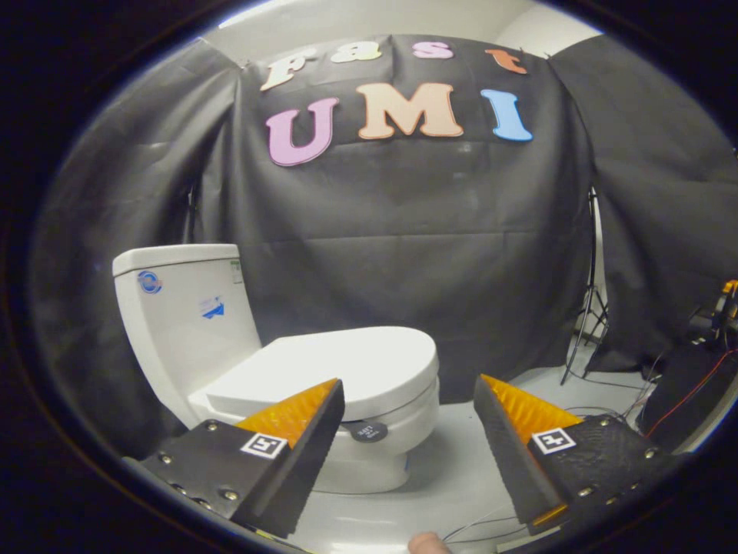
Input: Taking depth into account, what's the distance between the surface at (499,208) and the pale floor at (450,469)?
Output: 91.1 cm
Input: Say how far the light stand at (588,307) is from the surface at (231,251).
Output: 127.1 cm
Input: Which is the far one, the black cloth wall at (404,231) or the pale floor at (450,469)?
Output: The black cloth wall
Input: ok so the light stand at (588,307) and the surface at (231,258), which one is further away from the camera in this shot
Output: The light stand at (588,307)
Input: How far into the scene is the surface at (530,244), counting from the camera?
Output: 69.4 cm
